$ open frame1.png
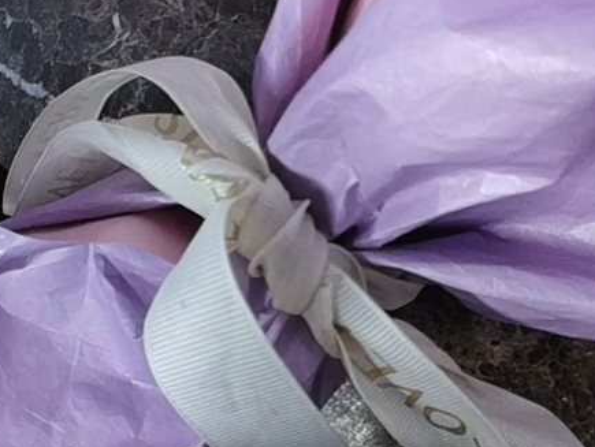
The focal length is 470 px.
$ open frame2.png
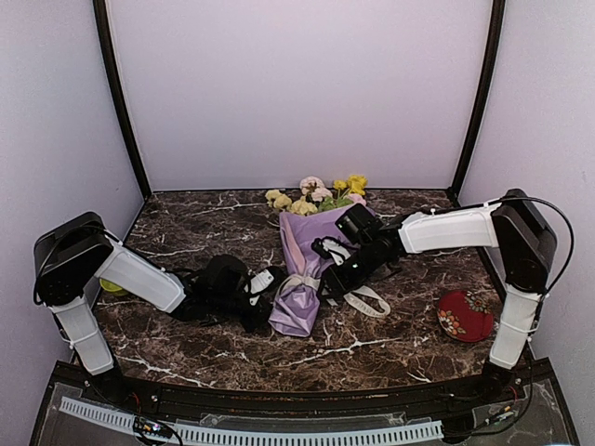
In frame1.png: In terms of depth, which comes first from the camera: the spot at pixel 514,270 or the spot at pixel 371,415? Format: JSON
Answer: {"answer": "spot at pixel 514,270"}
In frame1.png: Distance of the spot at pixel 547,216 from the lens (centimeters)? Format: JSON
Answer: {"answer_cm": 7.0}
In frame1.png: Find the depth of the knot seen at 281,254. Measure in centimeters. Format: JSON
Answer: {"answer_cm": 7.8}
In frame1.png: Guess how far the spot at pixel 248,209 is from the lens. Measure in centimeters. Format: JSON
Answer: {"answer_cm": 7.8}
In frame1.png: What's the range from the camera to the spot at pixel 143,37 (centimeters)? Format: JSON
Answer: {"answer_cm": 15.9}
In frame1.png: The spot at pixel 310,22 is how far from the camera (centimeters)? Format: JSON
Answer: {"answer_cm": 8.6}
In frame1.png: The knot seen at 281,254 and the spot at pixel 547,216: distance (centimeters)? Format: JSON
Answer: {"answer_cm": 4.5}
